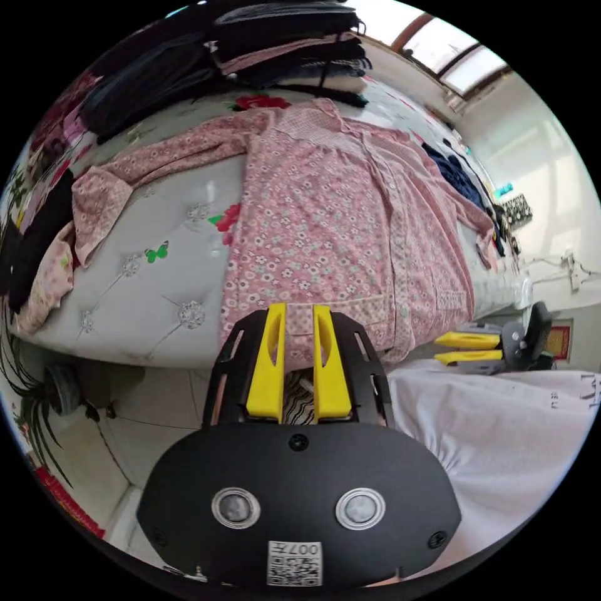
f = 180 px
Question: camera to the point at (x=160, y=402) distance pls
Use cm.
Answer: about 81.5 centimetres

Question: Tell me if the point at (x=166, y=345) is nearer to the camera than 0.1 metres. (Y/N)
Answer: N

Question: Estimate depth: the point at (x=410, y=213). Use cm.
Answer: about 32.5 centimetres

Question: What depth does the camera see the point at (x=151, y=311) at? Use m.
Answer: about 0.186 metres

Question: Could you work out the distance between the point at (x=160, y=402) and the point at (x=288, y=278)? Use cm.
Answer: about 127.1 centimetres

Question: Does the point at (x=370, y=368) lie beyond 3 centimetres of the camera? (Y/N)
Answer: Y

